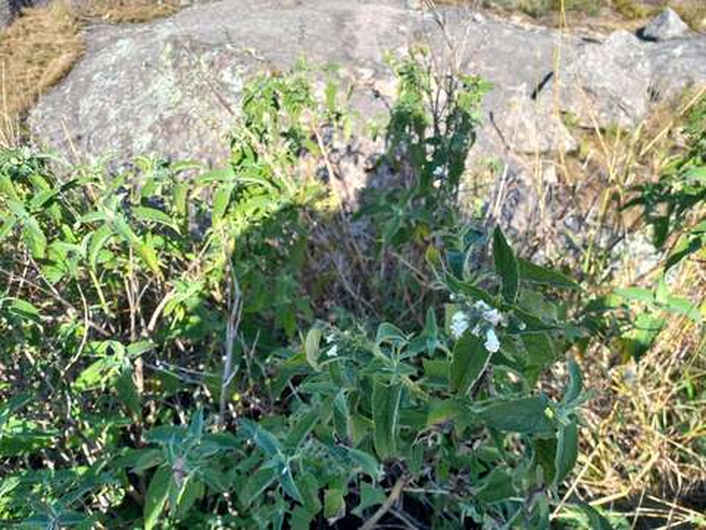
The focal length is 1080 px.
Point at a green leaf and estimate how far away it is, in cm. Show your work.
Pixel: (386, 418)
Endpoints: (384, 458), (386, 384)
Span in pixels = sqrt((386 - 384)**2 + (458 - 384)**2) = 74 px
Physical span ~ 8.5 cm
Depth = focal length * physical span / span in pixels = 1080 * 8.5 / 74 = 124.1 cm
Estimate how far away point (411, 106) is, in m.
1.852
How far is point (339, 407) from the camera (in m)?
1.307
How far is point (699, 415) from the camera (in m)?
1.878
